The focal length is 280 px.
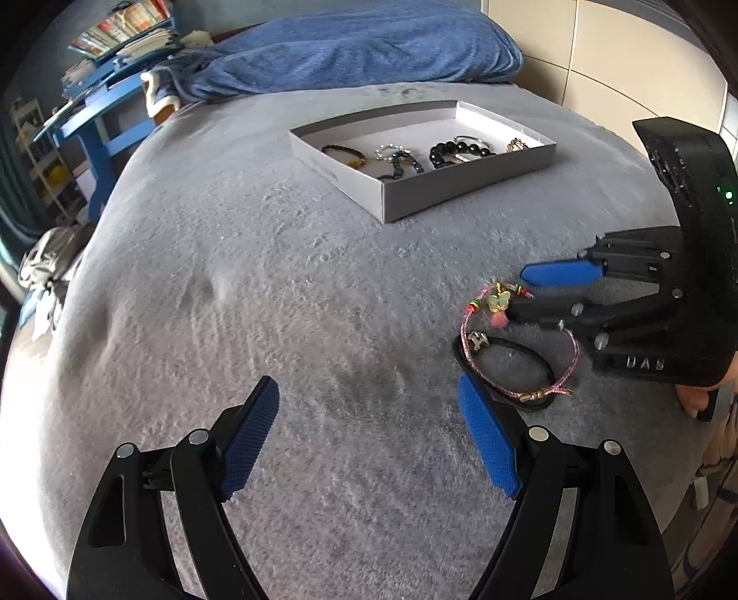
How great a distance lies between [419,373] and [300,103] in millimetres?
623

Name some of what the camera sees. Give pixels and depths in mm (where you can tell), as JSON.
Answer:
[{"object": "butterfly charm", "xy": [498, 299], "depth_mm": 159}, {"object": "black cord bracelet", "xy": [535, 358]}, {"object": "pink cord bracelet", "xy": [570, 369]}, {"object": "blue blanket", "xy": [360, 46]}, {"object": "shallow grey box", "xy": [415, 194], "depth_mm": 202}]

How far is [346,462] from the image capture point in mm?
111

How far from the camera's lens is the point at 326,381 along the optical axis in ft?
0.45

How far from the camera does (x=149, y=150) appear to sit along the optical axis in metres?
0.37

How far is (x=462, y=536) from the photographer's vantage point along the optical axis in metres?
0.09

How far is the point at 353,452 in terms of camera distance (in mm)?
114

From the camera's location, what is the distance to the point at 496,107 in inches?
19.93

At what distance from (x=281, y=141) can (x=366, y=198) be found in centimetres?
24.0

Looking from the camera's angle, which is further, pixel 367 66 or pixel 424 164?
pixel 367 66

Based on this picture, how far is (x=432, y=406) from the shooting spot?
0.13 meters

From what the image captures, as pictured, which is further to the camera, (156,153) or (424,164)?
(156,153)

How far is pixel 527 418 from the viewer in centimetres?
11.7

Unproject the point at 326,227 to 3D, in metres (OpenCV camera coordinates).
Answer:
(-0.033, -0.060, 0.213)

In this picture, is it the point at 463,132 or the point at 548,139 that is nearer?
the point at 548,139

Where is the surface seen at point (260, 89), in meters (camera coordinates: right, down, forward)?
(-0.347, -0.689, 0.667)

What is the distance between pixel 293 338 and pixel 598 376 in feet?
0.60

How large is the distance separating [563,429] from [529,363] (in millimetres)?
43
